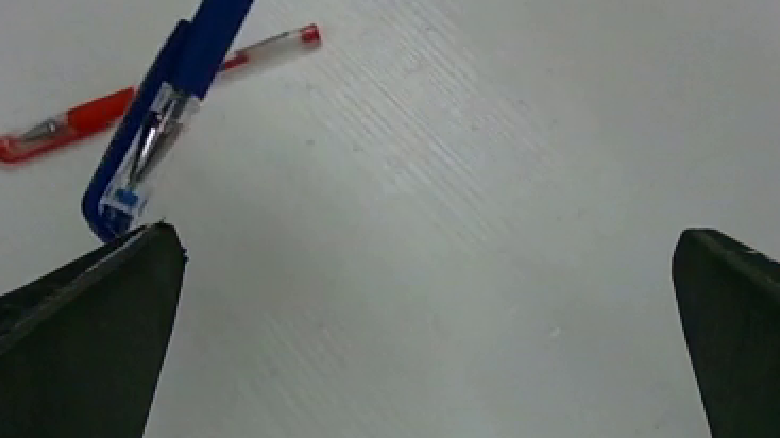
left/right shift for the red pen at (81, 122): left by 14.5 centimeters
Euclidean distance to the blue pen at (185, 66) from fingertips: 6.8 centimeters
